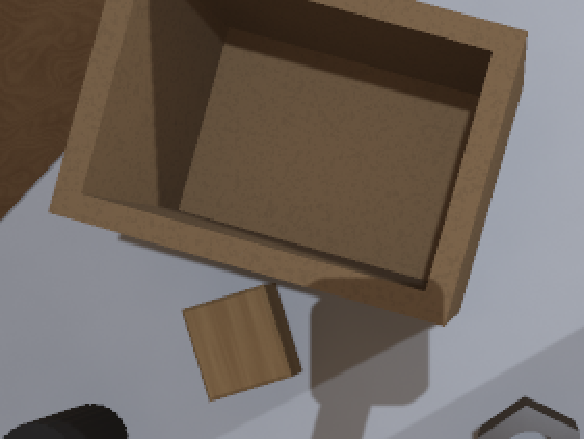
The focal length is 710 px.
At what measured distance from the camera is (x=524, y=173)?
0.755 feet

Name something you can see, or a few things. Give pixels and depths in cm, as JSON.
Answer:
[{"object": "block", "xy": [242, 342], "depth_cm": 24.0}, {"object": "bin", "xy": [292, 123], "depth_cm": 25.2}]

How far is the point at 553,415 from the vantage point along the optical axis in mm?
213

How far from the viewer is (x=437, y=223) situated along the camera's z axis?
0.235m

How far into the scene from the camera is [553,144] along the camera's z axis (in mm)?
228
